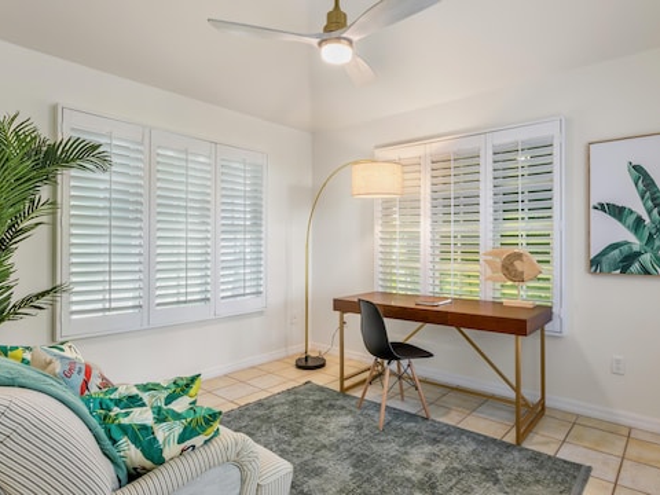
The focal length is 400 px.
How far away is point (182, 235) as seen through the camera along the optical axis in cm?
371

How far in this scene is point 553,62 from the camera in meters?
2.83

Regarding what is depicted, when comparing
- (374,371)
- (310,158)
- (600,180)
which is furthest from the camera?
(310,158)

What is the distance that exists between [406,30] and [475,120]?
3.04ft

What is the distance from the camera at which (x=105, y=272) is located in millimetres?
3288

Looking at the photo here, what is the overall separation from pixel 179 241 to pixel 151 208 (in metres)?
0.36

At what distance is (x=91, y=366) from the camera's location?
1895mm

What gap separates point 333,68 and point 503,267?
92.0 inches

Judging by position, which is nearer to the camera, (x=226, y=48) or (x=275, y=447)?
(x=275, y=447)

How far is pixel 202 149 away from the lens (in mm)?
3844

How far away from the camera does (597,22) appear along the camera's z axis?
2.46 meters

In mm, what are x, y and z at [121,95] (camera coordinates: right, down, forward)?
(-1637, -1211, 3411)

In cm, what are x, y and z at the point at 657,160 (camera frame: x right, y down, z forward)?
(214, -57, 243)

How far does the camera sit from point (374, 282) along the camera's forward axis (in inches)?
160

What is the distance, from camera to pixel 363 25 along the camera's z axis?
207 centimetres

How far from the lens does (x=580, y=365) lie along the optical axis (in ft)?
9.19

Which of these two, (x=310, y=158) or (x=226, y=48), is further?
(x=310, y=158)

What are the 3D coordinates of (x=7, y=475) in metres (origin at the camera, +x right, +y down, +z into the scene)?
(-0.57, 0.41, 0.79)

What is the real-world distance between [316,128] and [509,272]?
109 inches

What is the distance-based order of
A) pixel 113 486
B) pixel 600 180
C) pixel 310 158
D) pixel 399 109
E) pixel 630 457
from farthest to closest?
pixel 310 158 → pixel 399 109 → pixel 600 180 → pixel 630 457 → pixel 113 486

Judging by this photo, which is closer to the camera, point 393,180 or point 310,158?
point 393,180

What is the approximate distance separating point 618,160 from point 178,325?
12.2 ft

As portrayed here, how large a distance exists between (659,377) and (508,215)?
150 cm
